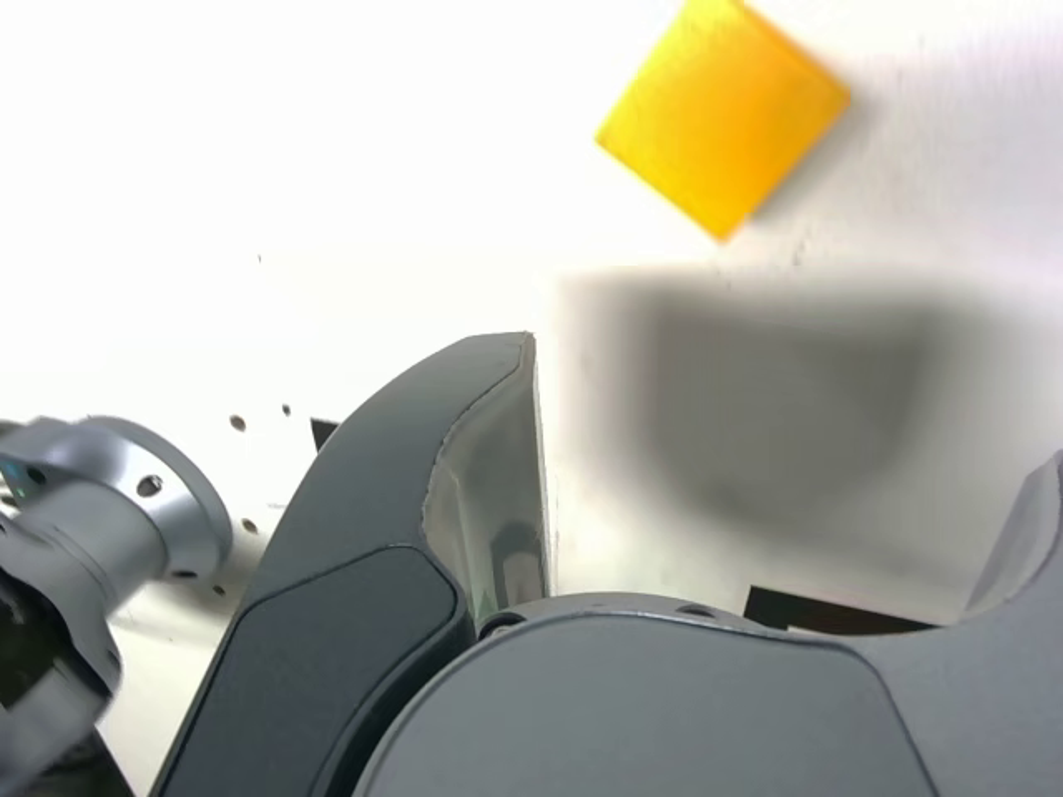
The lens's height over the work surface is 0.198 m.
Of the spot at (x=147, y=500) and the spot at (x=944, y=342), the spot at (x=944, y=342) is lower.
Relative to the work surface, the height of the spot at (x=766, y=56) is 0.040 m.
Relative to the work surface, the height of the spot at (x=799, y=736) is 0.164 m.
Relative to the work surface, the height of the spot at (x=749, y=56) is 0.040 m.
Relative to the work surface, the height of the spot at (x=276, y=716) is 0.171 m.
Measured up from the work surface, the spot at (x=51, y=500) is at 0.041 m.
